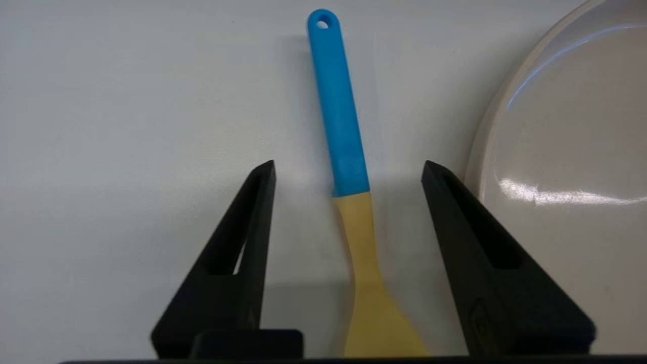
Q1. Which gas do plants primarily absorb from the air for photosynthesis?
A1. Carbon dioxide

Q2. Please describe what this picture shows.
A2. The black jaws of a gripper are positioned on either side of a utensil with a blue handle and a yellow lower part, with part of a pale, glossy dish visible at the right.

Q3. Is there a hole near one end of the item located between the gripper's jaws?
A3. Yes, there is.

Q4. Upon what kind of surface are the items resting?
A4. A plain, whitish flat surface

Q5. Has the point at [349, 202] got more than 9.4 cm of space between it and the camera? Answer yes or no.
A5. yes

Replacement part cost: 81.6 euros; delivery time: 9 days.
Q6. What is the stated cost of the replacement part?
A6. The replacement part costs 81.6 euros.

